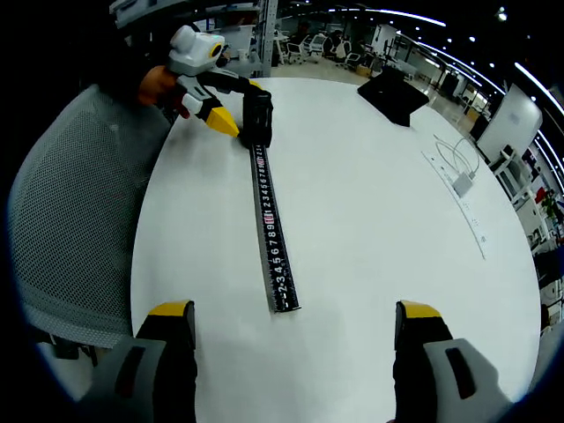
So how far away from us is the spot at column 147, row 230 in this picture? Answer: That's 197mm.
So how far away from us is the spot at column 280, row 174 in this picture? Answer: That's 262mm.
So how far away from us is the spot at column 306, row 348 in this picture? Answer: That's 148mm.
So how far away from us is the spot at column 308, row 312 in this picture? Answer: That's 168mm.
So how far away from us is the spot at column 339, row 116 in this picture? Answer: That's 386mm.
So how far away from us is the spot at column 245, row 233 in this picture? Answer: That's 210mm.
